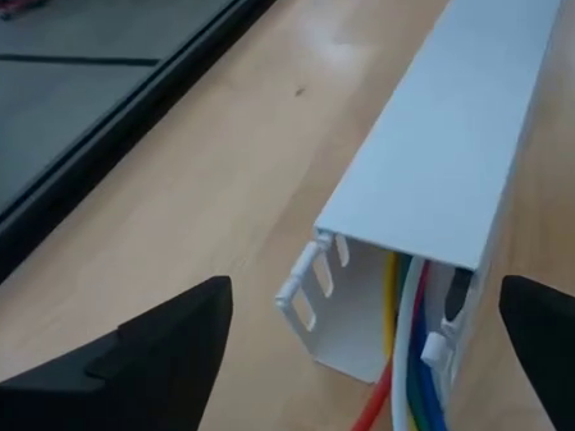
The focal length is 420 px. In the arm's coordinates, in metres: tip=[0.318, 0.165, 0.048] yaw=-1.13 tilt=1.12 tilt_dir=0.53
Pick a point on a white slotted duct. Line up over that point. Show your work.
White slotted duct: at (453, 142)
Where the gripper would land: (388, 363)
Error right in the picture ≈ 0.030 m
Error up in the picture ≈ 0.047 m
Picture right, in the arm's axes = (cos(yaw), sin(yaw)) = (cos(-1.13), sin(-1.13)) = (0.427, -0.904)
Picture up, in the arm's axes = (-sin(yaw), cos(yaw)) = (0.904, 0.427)
Move = error right * picture right + error up * picture up = 0.030 * (0.427, -0.904) + 0.047 * (0.904, 0.427) = (0.055, -0.007) m
New position = tip + move = (0.318, 0.165) + (0.055, -0.007) = (0.373, 0.158) m
Length of the move = sqrt(0.055^2 + (-0.007)^2) = 0.055 m
Lined up to begin with (within 0.02 m)? 0.055 >= 0.02, so no
